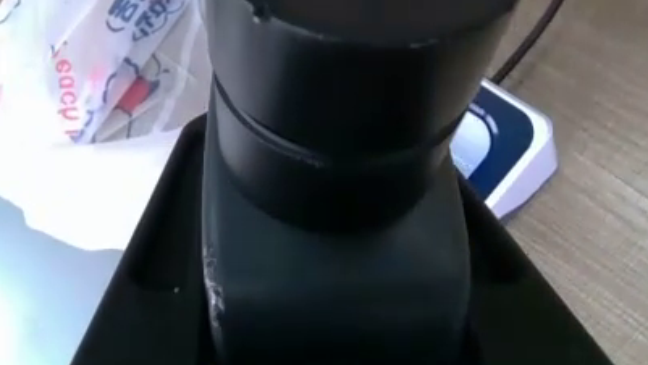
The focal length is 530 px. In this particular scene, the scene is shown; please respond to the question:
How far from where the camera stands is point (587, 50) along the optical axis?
0.281 meters

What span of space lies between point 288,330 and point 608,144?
0.244 m

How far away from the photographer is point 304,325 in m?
0.074

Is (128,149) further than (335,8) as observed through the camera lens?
Yes

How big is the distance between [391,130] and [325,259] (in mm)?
23

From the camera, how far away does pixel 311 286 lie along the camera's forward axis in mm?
73

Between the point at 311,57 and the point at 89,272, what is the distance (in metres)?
1.321

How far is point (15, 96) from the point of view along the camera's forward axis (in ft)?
1.090

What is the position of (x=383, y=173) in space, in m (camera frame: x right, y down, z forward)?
(0.007, -0.001, 0.066)

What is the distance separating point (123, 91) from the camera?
0.377 metres

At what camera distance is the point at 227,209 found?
0.074 metres

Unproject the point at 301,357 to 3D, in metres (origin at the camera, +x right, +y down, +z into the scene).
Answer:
(-0.003, 0.025, 0.076)

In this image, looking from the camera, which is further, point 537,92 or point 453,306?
point 537,92

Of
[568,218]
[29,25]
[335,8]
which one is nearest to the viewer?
[335,8]

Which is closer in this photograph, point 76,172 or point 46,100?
point 76,172

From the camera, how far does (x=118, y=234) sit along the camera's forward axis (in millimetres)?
330

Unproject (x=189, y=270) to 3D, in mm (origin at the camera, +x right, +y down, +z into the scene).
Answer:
(-22, 14, 84)

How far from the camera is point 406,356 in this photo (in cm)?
7.7

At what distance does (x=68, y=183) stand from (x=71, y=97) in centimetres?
11.5

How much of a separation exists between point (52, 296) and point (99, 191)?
3.765 feet

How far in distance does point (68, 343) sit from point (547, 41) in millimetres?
1266

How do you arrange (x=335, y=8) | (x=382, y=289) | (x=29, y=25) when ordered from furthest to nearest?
1. (x=29, y=25)
2. (x=382, y=289)
3. (x=335, y=8)

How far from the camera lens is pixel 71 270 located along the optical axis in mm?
1246
